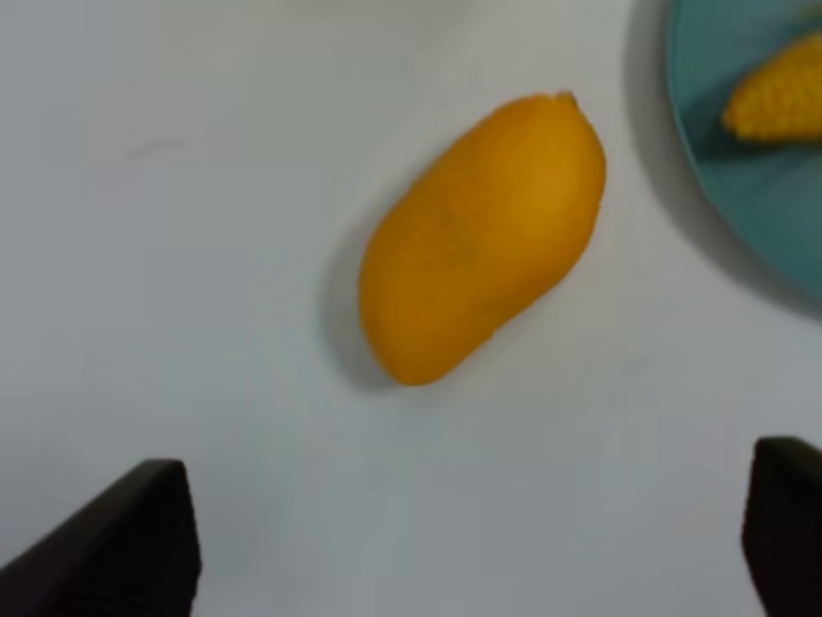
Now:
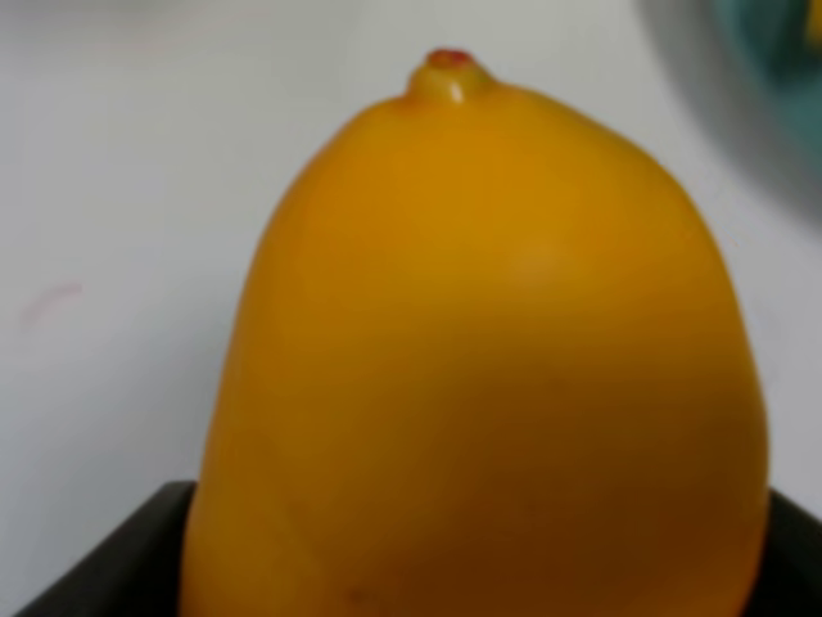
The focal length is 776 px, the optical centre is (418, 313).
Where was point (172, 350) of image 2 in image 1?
[197, 229]
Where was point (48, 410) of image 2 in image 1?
[75, 260]
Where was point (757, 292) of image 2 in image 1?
[664, 271]
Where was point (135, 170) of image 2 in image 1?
[210, 76]
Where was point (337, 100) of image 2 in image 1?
[383, 57]
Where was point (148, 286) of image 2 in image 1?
[193, 171]
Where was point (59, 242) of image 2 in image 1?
[130, 121]
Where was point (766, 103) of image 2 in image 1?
[695, 128]
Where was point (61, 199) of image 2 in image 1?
[142, 87]
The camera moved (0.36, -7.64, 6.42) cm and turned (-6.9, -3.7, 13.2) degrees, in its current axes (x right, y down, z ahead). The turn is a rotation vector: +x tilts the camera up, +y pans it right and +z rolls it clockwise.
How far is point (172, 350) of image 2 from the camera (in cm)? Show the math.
Match in image 1: (197, 229)
Lens distortion: small
Corrected for the turn = (197, 229) rotated by (6.9, 3.7, -13.2) degrees = (223, 183)
Disparity in y = 183 − 350 = -167 px
Pixels from centre = 183 − 313 = -130 px
Depth = (focal length × move down − pixels from centre × move ahead) ÷ disparity = (776 × (-7.64) − (-130) × 6.42) ÷ (-167) = (-5928.64 − (-834.6)) ÷ (-167) = -5094.04 ÷ (-167) = 30.5 cm
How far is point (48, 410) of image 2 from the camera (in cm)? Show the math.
Match in image 1: (75, 260)
Lens distortion: small
Corrected for the turn = (75, 260) rotated by (6.9, 3.7, -13.2) degrees = (117, 242)
Disparity in y = 242 − 410 = -168 px
Pixels from centre = 242 − 313 = -71 px
Depth = (focal length × move down − pixels from centre × move ahead) ÷ disparity = (776 × (-7.64) − (-71) × 6.42) ÷ (-168) = (-5928.64 − (-455.82)) ÷ (-168) = -5472.82 ÷ (-168) = 32.6 cm
